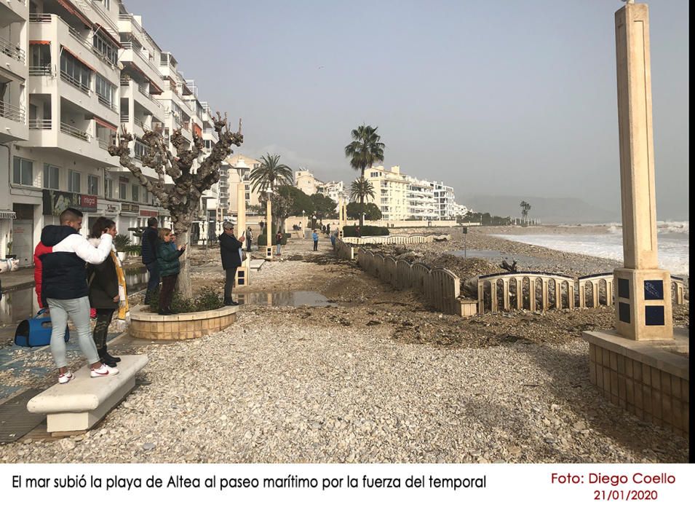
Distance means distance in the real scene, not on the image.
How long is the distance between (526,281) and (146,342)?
7.23 meters

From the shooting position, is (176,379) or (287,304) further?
(287,304)

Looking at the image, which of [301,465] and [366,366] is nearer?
[301,465]

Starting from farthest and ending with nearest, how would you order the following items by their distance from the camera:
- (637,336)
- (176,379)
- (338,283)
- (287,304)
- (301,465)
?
(338,283) > (287,304) > (176,379) > (637,336) > (301,465)

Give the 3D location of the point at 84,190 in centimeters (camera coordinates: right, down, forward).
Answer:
(-1604, -392, 2633)

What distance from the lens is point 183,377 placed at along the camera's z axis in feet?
15.9

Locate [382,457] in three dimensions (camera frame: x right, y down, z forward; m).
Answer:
(0.25, 1.46, 3.12)

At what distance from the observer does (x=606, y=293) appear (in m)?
9.00

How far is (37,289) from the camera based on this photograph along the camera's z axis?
399 centimetres

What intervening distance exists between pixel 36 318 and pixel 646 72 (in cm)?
665

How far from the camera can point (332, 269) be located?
1961cm

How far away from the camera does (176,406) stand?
4.00 metres

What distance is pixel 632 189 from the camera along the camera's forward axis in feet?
12.9

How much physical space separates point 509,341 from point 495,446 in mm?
3514

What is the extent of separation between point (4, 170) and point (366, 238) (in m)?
27.0

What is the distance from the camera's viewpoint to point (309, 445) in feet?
10.8

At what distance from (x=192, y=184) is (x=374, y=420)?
5.89 metres

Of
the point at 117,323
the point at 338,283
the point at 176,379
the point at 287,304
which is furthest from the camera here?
the point at 338,283

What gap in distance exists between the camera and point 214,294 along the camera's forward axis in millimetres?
8055

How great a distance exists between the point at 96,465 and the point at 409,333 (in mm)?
5284

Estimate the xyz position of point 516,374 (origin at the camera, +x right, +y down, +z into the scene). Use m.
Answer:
(1.92, 1.35, 4.91)

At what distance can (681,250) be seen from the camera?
105 ft

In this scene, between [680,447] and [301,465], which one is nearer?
[301,465]
